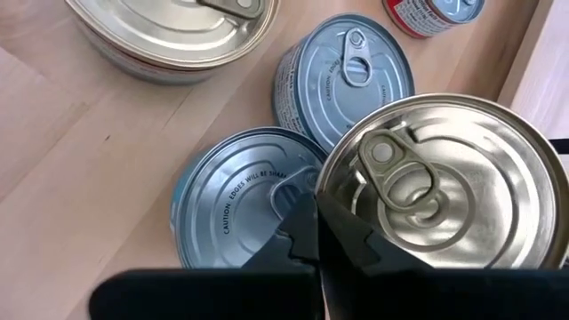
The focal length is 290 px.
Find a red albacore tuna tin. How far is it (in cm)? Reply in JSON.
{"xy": [423, 17], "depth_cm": 21.1}
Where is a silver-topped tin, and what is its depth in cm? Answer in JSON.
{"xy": [443, 169], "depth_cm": 12.3}
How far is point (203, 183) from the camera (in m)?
0.12
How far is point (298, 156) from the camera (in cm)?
13.8
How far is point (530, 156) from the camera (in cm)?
11.9
